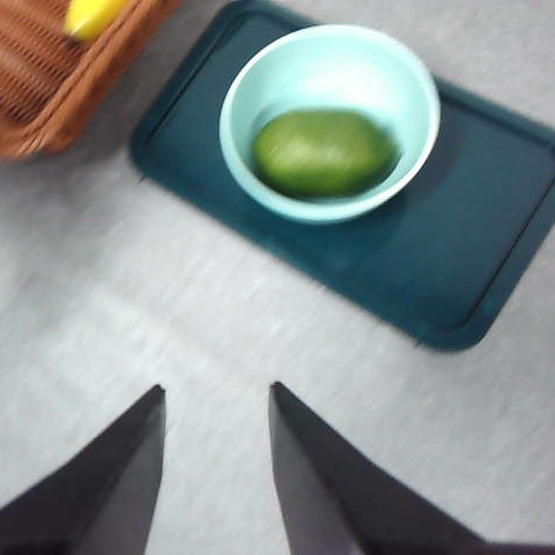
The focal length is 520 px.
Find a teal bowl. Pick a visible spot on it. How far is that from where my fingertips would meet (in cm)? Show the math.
Where the fingertips would meet: pixel (219, 401), depth ≈ 12.3 cm
Teal bowl: pixel (413, 80), depth ≈ 30.0 cm
Ahead = object depth - fingertip depth = 30.0 - 12.3 = 17.7 cm
Right of the fingertips ≈ 11.3 cm
Down from the fingertips ≈ -14.2 cm
Total distance = √(ahead² + right² + down²) = √(17.7² + 11.3² + (-14.2)²) = 25.3 cm
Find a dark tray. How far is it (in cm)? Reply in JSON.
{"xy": [508, 219], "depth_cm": 32.4}
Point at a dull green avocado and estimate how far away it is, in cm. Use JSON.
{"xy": [322, 152], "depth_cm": 30.2}
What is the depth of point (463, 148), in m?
0.341
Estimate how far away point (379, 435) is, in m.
0.308
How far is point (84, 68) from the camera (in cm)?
33.2
